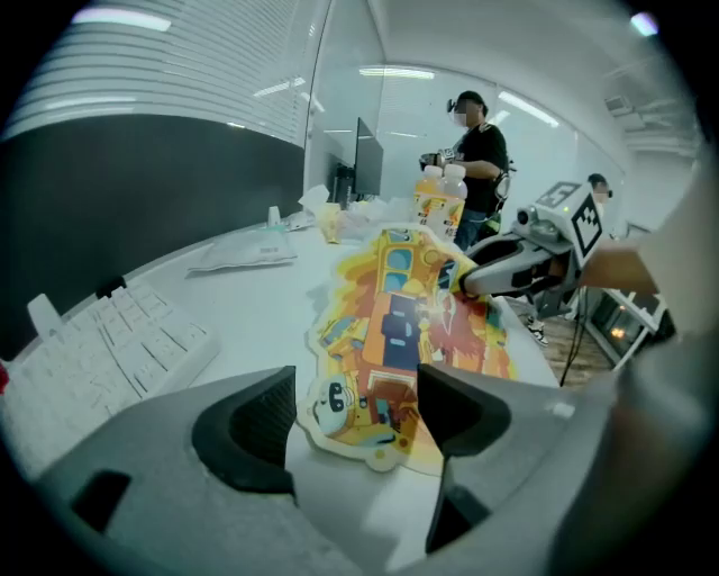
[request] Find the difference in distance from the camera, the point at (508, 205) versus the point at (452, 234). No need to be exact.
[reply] 1100 mm
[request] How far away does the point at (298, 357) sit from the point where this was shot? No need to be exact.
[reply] 124 mm
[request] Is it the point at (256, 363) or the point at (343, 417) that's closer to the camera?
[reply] the point at (343, 417)
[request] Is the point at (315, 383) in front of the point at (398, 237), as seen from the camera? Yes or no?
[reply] yes
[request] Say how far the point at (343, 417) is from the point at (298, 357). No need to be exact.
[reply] 58 mm
